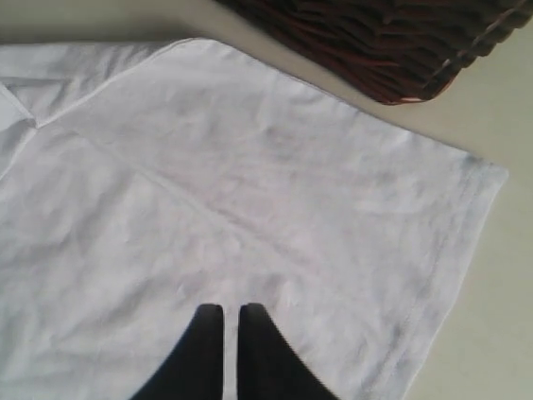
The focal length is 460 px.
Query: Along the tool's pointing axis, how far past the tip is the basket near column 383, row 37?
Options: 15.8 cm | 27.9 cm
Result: 15.8 cm
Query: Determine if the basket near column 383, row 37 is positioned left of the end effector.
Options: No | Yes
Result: No
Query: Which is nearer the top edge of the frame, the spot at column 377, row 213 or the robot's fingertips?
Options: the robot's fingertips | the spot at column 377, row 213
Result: the spot at column 377, row 213
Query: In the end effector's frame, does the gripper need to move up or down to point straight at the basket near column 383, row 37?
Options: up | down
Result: up
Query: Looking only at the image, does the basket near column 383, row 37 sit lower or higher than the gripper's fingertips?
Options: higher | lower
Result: higher
